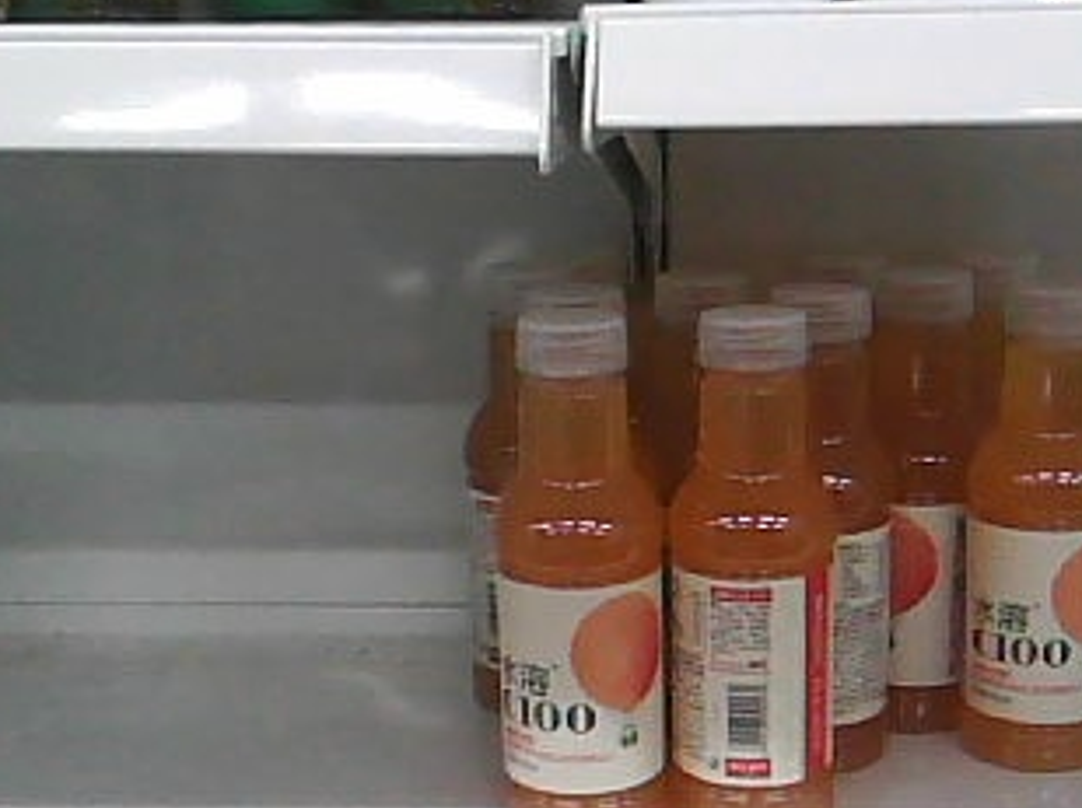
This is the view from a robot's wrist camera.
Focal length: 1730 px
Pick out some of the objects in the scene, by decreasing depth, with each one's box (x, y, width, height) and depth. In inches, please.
orange juice bottle: [872, 266, 101, 469], 27.7 in
orange juice bottle: [774, 283, 119, 490], 26.2 in
orange juice bottle: [641, 269, 108, 231], 25.7 in

